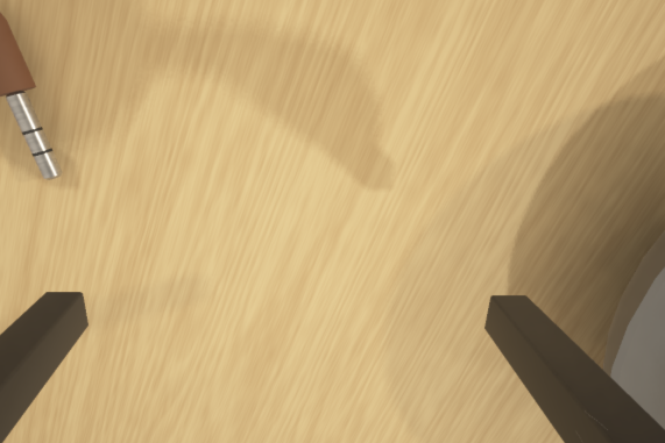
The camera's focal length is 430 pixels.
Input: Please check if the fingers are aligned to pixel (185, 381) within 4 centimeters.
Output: No.
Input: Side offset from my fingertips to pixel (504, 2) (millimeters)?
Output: Something like 70 millimeters right.
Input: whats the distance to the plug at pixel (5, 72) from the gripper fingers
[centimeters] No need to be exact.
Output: About 11 centimeters straight-line.
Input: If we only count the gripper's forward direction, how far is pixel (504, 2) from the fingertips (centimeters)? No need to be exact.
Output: Close to 6 centimeters.
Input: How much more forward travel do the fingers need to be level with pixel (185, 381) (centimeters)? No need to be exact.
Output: Pixel (185, 381) is 6 centimeters ahead.
